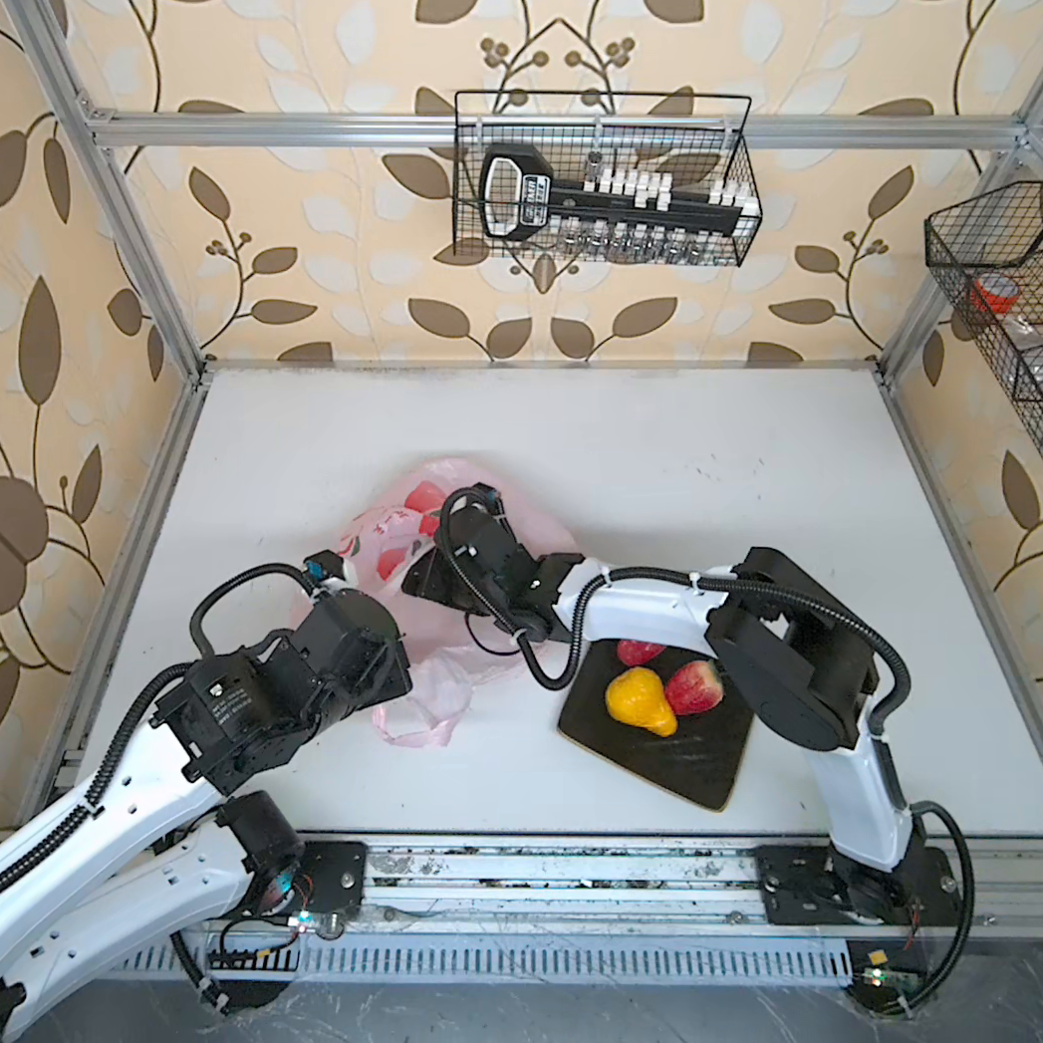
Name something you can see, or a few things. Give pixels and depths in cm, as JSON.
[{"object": "yellow fake pear", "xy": [635, 696], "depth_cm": 81.4}]
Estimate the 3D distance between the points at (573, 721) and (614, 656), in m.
0.09
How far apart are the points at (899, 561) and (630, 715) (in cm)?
45.8
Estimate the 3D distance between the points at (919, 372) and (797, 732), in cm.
88.4
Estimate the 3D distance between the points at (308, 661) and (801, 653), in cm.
36.4
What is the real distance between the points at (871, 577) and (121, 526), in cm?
106.3
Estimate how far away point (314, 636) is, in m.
0.55
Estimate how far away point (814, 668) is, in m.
0.52
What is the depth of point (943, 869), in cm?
75.8
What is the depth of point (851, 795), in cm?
58.9
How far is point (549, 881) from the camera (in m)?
0.76
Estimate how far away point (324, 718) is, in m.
0.56
